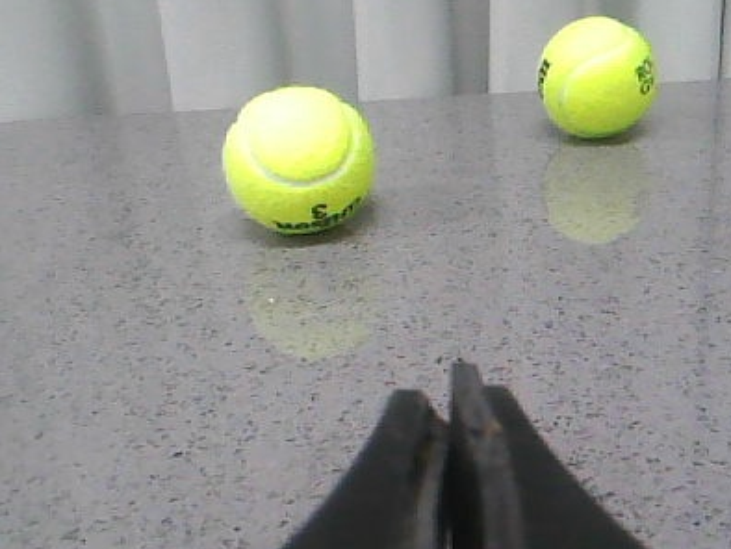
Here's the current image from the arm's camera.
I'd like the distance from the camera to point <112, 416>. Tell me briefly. In this image, the depth of point <112, 416> is roughly 30.7 centimetres.
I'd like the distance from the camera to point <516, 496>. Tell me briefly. In this image, the depth of point <516, 496> is roughly 8.8 centimetres.
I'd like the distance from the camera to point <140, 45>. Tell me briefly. In this image, the depth of point <140, 45> is roughly 67.1 centimetres.
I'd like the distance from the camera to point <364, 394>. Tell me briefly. In this image, the depth of point <364, 394> is roughly 30.1 centimetres.
